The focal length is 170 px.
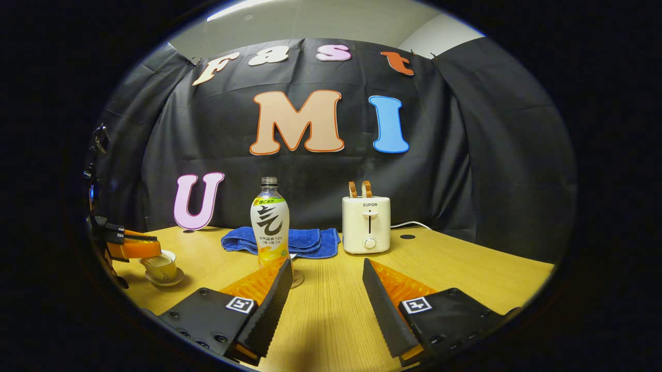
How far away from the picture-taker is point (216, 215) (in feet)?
1.965

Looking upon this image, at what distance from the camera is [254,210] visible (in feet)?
0.719

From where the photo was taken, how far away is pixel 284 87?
0.571m

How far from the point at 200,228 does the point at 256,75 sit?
32.80 inches

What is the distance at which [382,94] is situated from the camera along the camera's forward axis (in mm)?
590

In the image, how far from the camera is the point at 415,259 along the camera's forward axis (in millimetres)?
322

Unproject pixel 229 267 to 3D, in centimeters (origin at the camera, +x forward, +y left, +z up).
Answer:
(27.3, 21.8, -18.8)

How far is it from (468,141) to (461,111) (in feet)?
0.661

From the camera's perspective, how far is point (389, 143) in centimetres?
59.1

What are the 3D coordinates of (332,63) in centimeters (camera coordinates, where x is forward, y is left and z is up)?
(57.7, -0.7, 68.5)

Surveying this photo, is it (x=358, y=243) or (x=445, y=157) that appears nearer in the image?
(x=358, y=243)

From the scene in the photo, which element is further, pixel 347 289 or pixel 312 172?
pixel 312 172

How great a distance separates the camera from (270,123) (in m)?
0.572

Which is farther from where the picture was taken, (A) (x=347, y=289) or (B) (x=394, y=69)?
(B) (x=394, y=69)

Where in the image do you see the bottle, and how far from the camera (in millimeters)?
(269, 228), 218 millimeters

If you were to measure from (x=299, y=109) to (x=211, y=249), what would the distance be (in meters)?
0.630

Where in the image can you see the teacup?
(162, 265)

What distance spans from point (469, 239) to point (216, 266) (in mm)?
848

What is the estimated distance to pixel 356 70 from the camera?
22.92 inches
